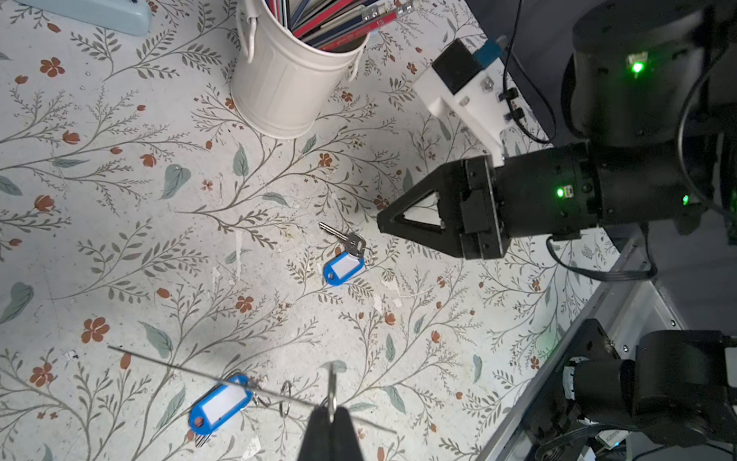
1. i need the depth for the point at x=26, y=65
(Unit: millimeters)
248 mm
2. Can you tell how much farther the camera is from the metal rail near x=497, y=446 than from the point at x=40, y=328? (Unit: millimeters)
167 mm
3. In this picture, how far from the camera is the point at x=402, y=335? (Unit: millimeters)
360 mm
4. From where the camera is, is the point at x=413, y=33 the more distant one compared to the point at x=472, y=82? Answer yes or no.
yes
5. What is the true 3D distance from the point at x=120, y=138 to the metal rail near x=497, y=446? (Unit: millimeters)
443 mm
